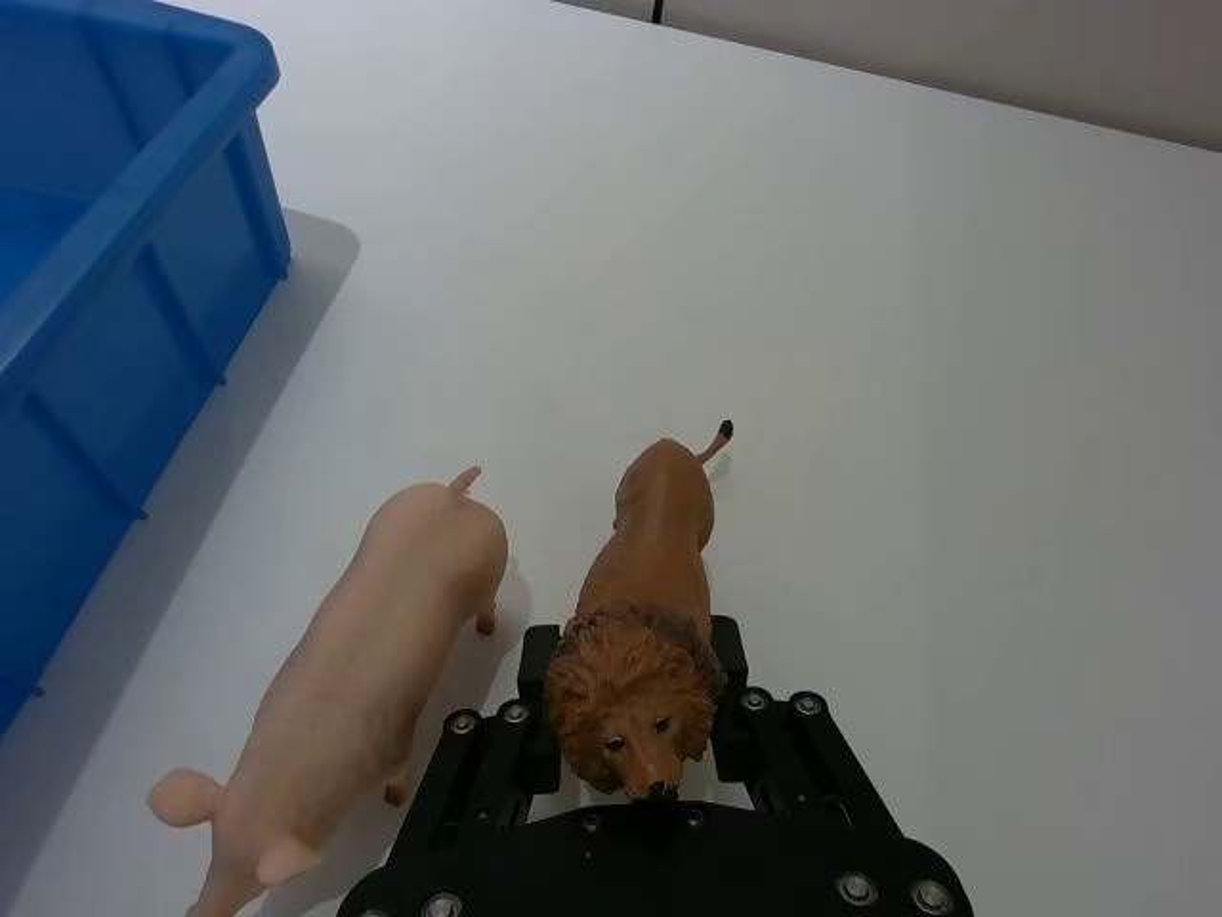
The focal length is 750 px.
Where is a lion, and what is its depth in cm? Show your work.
Position in the image: (646, 575)
Endpoints: (573, 614), (709, 617)
Span in pixels = sqrt((709 - 573)^2 + (617 - 614)^2) = 136 px
Real span: about 2.7 cm
Distance from the camera = focal length * real span / span in pixels = 750 * 2.7 / 136 = 14.9 cm
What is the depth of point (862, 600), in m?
0.216
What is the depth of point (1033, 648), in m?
0.214
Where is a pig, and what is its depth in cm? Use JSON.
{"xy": [373, 669], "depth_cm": 14.4}
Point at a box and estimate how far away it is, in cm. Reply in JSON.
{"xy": [191, 266], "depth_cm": 20.0}
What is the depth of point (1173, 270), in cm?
32.0
